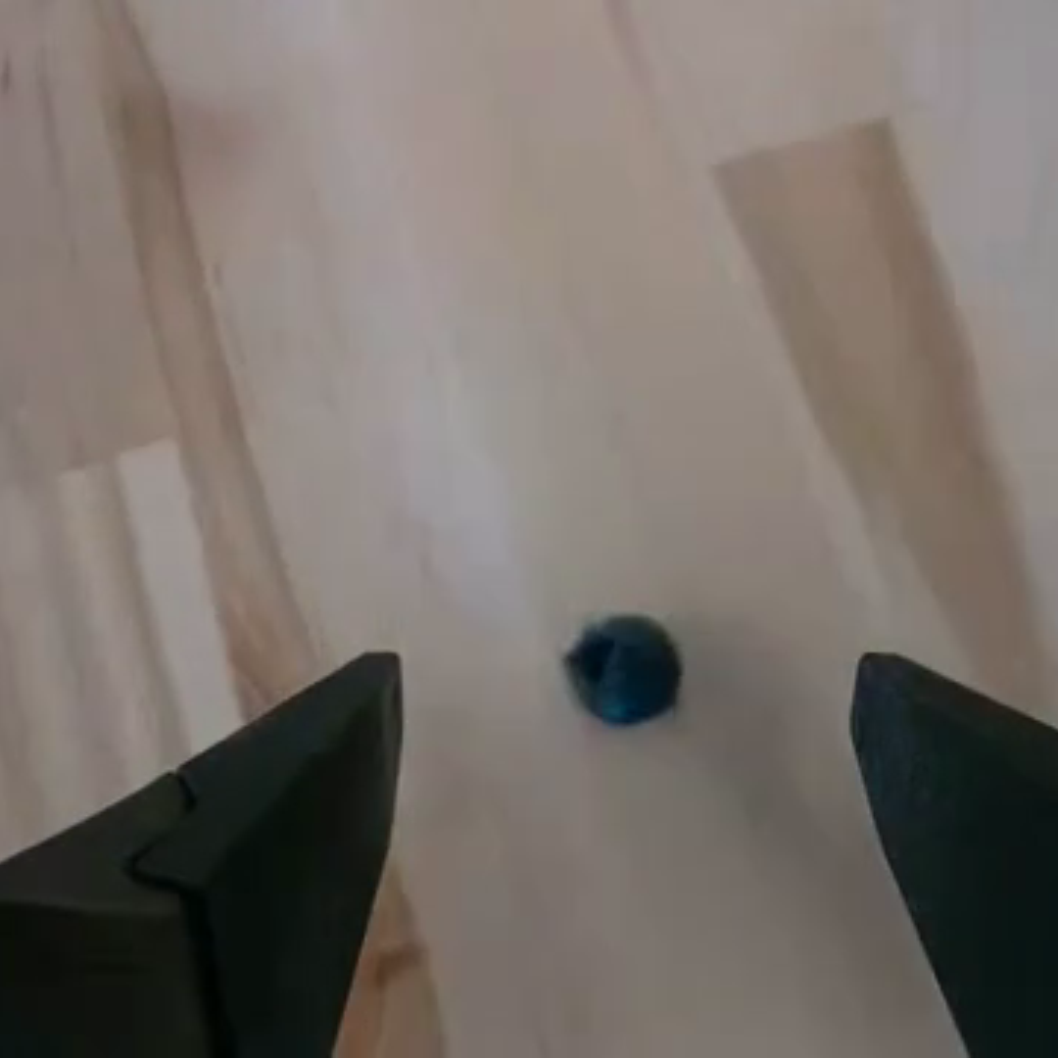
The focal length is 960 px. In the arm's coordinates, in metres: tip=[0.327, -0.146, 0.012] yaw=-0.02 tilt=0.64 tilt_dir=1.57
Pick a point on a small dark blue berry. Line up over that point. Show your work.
Small dark blue berry: pixel (624, 656)
Going straight down, the gripper lands at: (636, 728)
Error right in the picture ≈ -0.002 m
Error up in the picture ≈ 0.010 m
Picture right, in the arm's axes = (cos(yaw), sin(yaw)) = (cos(-0.02), sin(-0.02)) = (1.000, -0.020)
Picture up, in the arm's axes = (-sin(yaw), cos(yaw)) = (0.020, 1.000)
Move = error right × picture right + error up × picture up = -0.002 × (1.000, -0.020) + 0.010 × (0.020, 1.000) = (-0.002, 0.010) m
Target = tip + move = (0.327, -0.146) + (-0.002, 0.010) = (0.325, -0.136) m
Distance to move = √((-0.002)² + 0.010²) = 0.010 m
Lined up already (within 0.02 m)? 0.010 < 0.02, so yes
